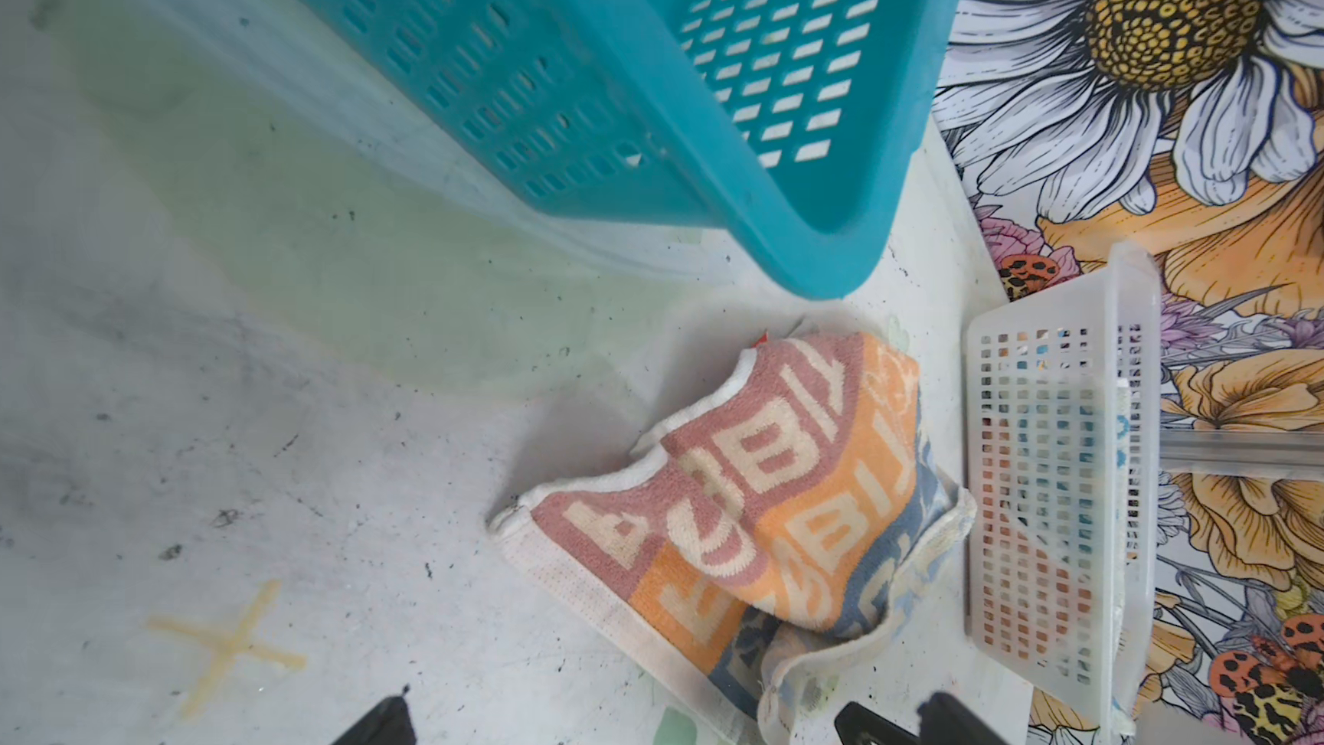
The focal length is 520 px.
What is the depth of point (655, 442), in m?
0.211
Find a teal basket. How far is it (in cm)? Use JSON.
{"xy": [670, 111], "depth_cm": 7.8}
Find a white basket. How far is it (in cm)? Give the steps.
Pixel: (1051, 509)
Edge pixels: (1062, 284), (1062, 702)
Size in pixels = 702 - 284 = 418 px
Real size: about 29.7 cm
Distance = focal length * real size / size in pixels = 520 * 29.7 / 418 = 36.9 cm
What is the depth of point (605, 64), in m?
0.073
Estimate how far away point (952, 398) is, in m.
0.435
